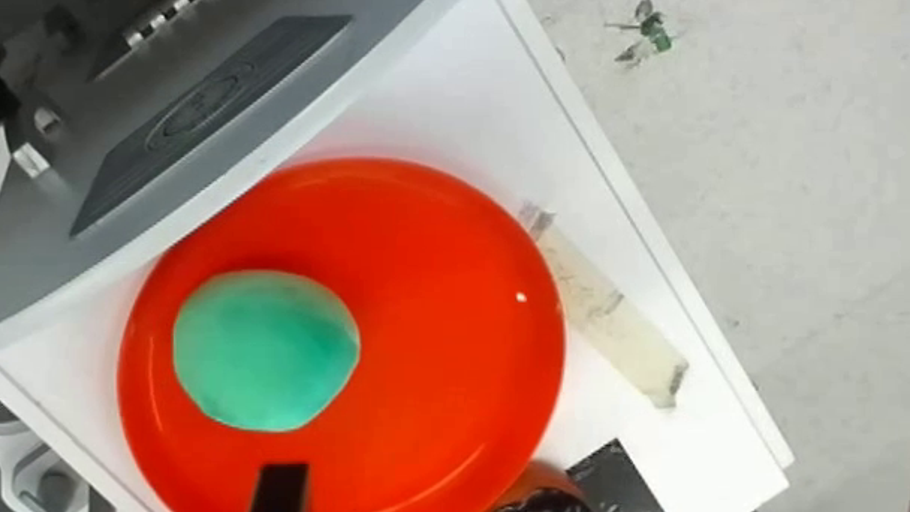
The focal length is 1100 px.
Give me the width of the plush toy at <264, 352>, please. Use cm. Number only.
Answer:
6.8
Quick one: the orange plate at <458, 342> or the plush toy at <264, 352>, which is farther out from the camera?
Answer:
orange plate
